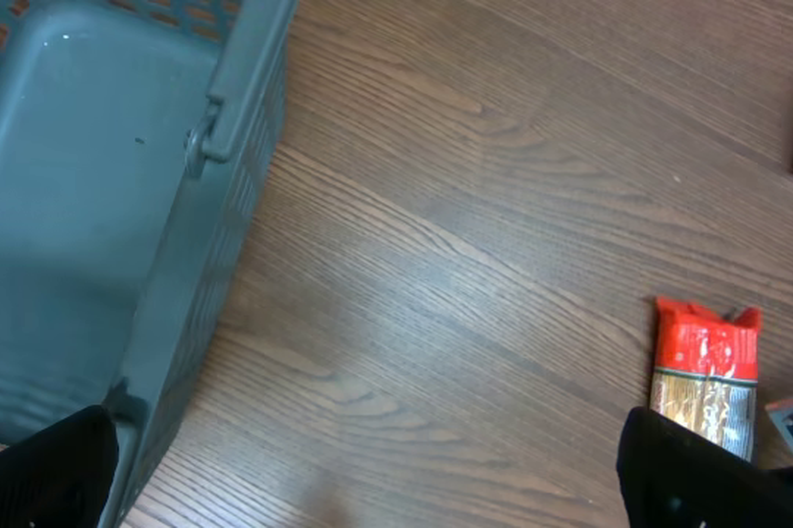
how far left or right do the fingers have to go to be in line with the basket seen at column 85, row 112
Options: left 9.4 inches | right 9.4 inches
left 9.4 inches
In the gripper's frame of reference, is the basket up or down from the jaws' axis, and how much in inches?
Up 0.4 inches.
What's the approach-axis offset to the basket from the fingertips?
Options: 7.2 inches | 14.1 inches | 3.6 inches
14.1 inches
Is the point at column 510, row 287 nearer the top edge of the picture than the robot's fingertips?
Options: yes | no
yes
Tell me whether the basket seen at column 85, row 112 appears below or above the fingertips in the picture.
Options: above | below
above
